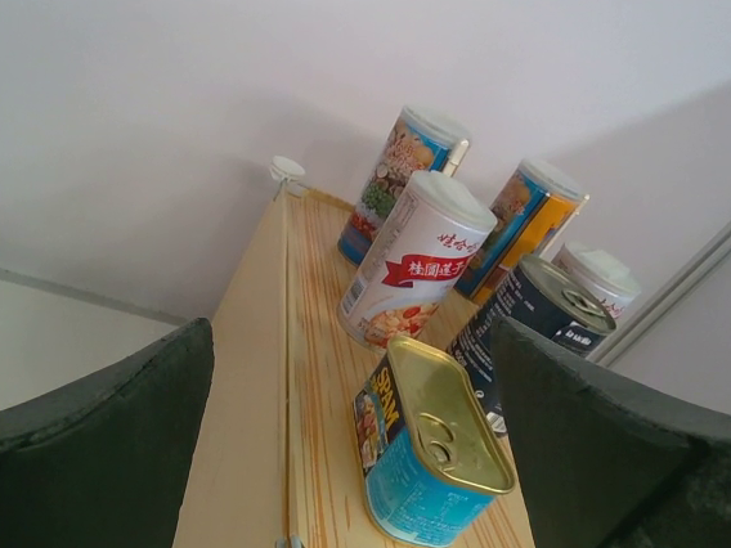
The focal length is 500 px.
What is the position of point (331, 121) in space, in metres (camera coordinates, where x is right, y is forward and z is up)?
(-0.042, 0.605, 0.185)

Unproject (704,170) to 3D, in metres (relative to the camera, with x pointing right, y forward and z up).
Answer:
(0.515, 0.759, 0.158)

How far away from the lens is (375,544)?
22.4 cm

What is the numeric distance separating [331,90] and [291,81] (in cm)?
4.7

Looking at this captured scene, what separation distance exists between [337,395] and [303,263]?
0.465ft

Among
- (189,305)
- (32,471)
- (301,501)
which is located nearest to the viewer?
(32,471)

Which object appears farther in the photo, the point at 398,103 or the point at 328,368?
the point at 398,103

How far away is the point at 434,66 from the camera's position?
58.9 centimetres

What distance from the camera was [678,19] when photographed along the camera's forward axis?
0.611 meters

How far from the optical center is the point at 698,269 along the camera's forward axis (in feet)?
2.854

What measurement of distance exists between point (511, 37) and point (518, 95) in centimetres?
7.3

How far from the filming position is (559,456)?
0.101 meters

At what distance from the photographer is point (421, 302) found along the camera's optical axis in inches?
13.60

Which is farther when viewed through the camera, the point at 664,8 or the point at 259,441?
the point at 664,8

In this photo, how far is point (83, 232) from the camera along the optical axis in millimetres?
627

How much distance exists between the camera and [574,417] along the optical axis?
94 millimetres

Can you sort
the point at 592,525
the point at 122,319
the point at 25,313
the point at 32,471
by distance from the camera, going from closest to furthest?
the point at 32,471, the point at 592,525, the point at 25,313, the point at 122,319

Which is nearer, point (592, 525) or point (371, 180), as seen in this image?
point (592, 525)

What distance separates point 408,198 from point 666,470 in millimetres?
274

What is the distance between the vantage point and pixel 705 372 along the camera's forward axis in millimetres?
829

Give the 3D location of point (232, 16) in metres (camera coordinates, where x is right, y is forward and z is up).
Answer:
(-0.140, 0.517, 0.271)

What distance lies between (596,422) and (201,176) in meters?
0.600

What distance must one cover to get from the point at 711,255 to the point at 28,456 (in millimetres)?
1016
